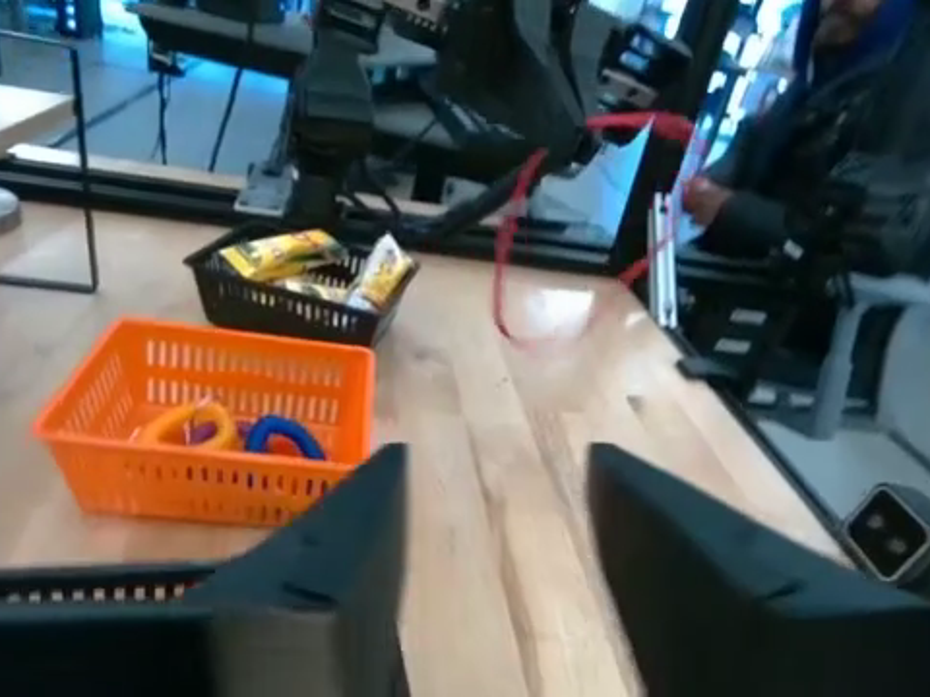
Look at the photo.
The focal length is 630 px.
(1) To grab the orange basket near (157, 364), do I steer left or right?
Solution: left
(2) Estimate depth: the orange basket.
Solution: 0.387 m
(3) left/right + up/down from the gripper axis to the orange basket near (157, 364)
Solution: 0.184 m left; 0.083 m down
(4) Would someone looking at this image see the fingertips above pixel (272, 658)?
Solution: yes
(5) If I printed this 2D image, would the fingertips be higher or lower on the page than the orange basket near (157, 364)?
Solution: lower
